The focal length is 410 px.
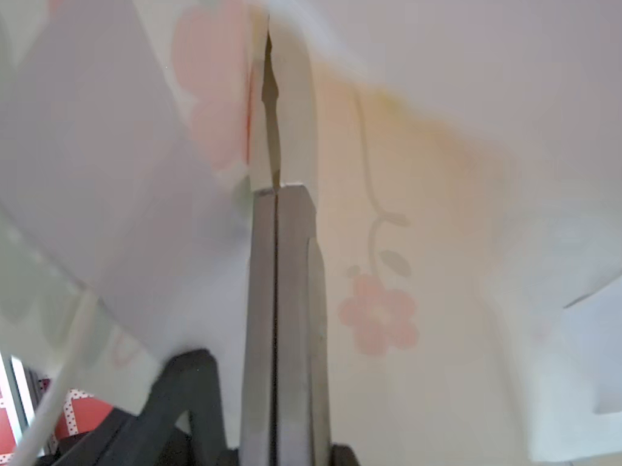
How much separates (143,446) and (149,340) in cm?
3.2

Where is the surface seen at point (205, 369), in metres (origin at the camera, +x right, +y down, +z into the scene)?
(-0.032, 0.039, 0.121)

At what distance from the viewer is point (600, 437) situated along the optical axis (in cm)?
16.3

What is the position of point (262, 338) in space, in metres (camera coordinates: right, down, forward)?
(-0.010, 0.020, 0.083)

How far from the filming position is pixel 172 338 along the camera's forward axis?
0.374 feet

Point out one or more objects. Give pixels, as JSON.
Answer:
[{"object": "paper", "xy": [507, 76]}]

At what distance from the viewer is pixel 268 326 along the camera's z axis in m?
0.085

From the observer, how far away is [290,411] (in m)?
0.075

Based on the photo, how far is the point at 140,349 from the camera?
0.104 m

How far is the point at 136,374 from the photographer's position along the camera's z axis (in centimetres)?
10.6

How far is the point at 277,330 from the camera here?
0.085m

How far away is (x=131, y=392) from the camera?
4.16 inches
